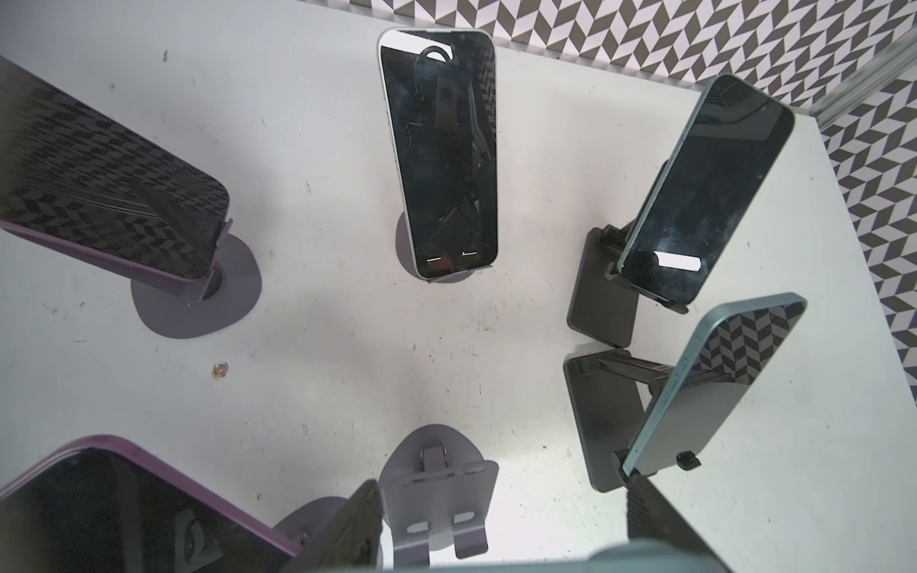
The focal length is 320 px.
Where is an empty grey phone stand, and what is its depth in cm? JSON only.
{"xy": [435, 500], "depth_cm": 17.7}
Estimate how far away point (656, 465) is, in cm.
24.8
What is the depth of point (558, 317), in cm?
33.1
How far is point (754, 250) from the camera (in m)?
0.431
